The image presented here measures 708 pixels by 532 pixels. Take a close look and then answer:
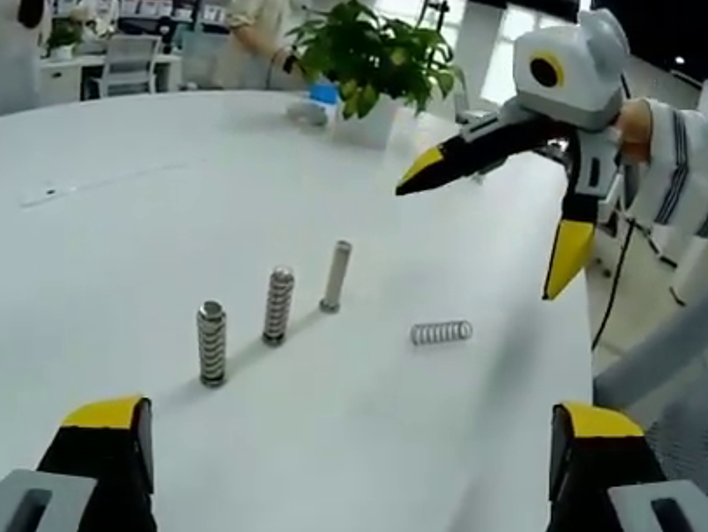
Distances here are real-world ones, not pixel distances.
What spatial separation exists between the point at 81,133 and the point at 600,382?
2.833 feet

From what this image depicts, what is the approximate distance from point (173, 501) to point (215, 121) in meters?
0.793

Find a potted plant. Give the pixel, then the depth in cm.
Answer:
(372, 63), 68.5 cm

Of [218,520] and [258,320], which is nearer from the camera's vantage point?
[218,520]

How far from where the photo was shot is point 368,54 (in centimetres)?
67.2

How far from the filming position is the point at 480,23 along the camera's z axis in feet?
14.498

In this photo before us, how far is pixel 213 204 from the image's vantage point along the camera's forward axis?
1.323ft

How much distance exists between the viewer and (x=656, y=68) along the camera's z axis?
335.1cm

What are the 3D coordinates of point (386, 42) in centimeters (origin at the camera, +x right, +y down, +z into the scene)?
(6.6, -46.4, 66.5)

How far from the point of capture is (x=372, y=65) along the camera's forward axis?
686mm

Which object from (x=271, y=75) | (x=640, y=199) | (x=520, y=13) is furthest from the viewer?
(x=520, y=13)

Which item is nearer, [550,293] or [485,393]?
[550,293]

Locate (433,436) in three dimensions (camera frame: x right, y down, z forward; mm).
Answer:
(48, 107, 208)

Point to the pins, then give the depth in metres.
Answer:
(279, 304), 0.229 metres

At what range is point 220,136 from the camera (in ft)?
2.125

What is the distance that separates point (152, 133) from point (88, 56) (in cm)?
296.7

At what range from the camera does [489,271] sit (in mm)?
413

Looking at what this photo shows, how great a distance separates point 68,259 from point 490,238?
51.8cm

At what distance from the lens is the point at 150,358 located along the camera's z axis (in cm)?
20.6
